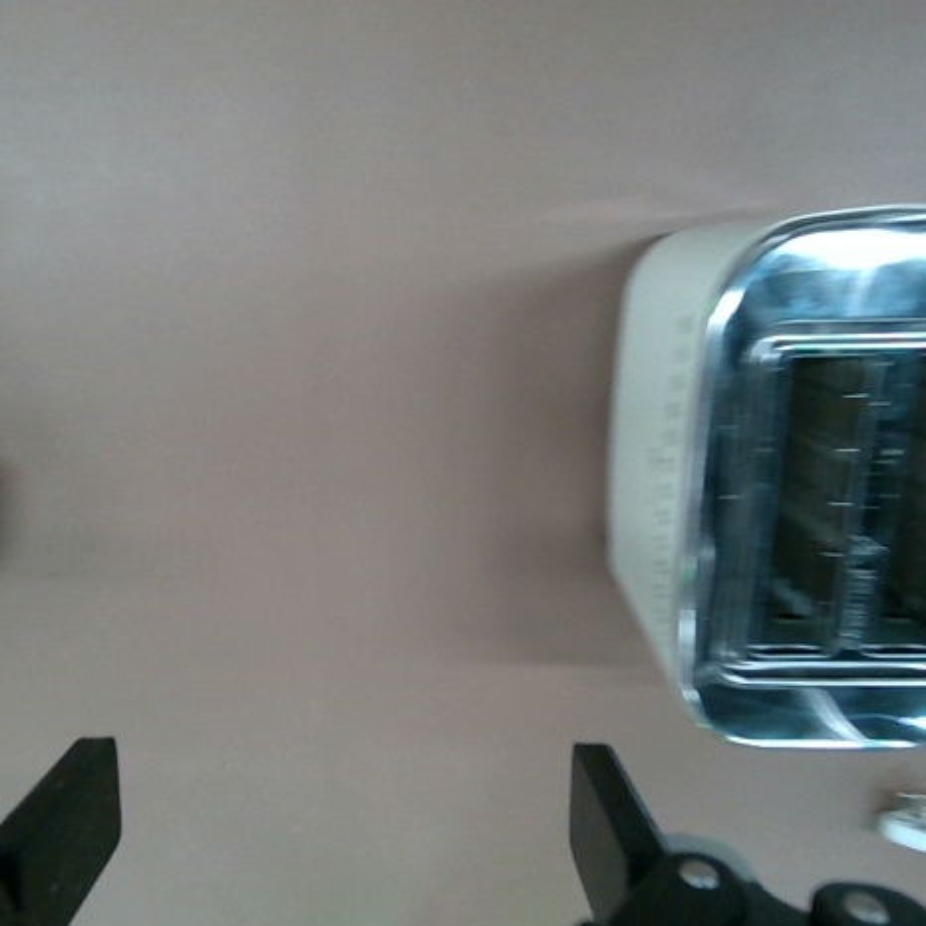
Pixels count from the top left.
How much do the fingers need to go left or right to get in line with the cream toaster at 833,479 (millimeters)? Something like 208mm right.
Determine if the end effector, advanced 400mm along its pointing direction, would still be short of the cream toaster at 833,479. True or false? False
